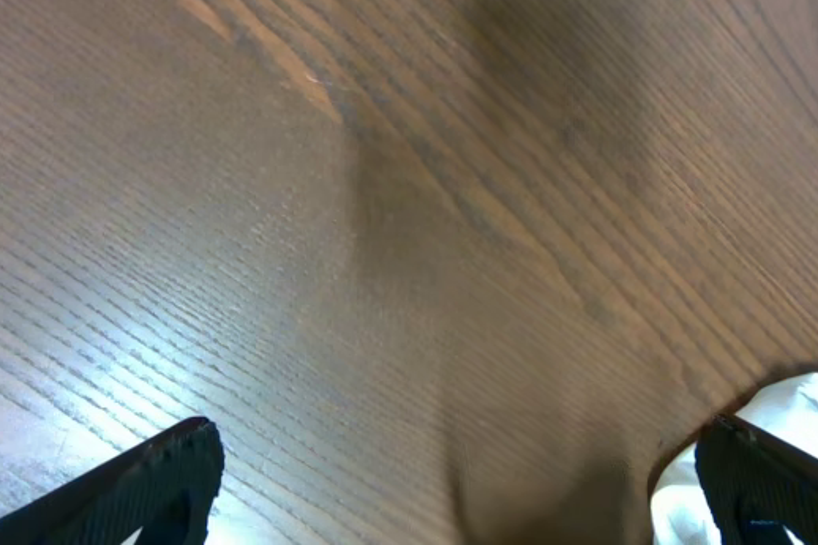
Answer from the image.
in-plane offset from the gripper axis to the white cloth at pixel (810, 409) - right 20.6 cm and down 13.7 cm
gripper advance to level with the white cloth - 16.0 cm
